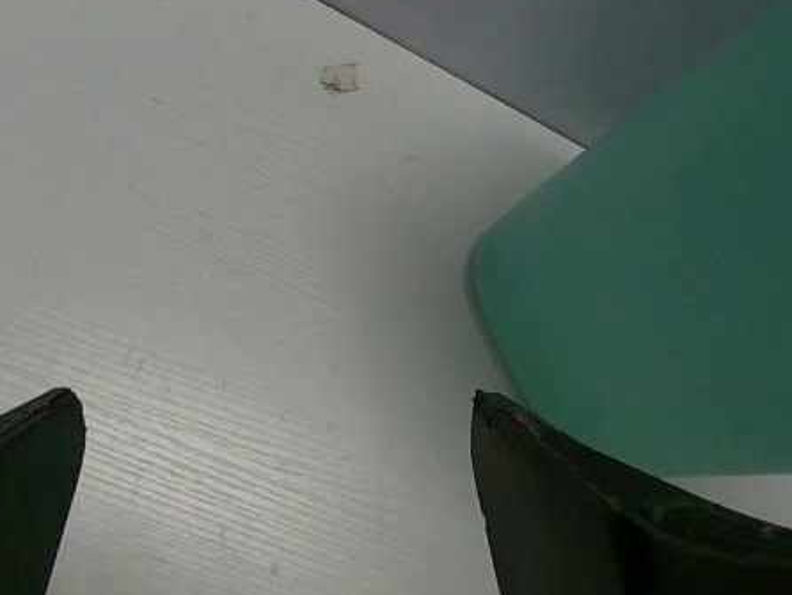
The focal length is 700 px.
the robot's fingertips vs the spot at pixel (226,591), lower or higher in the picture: Higher
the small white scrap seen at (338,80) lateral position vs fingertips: Right 1.1 inches
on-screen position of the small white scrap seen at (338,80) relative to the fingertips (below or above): Above
